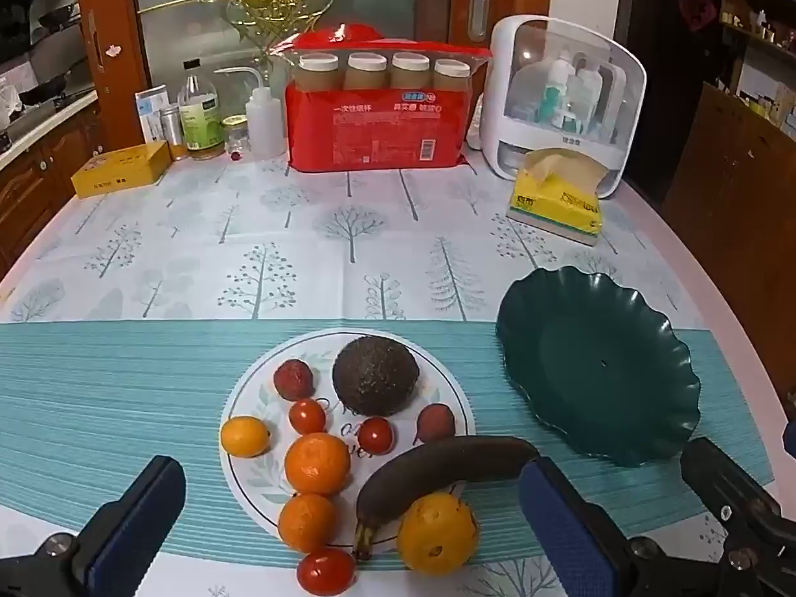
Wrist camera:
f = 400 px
From the wrist camera view, can you tell which is longer in reality, the red tomato at (322, 573) or the avocado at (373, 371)?
Answer: the avocado
what's the camera-frame offset from the avocado at (373, 371) to the red tomato at (322, 573) (left/right, up/down, forward/back)? No need to be exact.
Answer: left: 3 centimetres, down: 12 centimetres and back: 7 centimetres
Using the white plate at (258, 482) as the anchor, which vertical direction in the image is the red tomato at (322, 573)? Answer up or down.
Answer: down
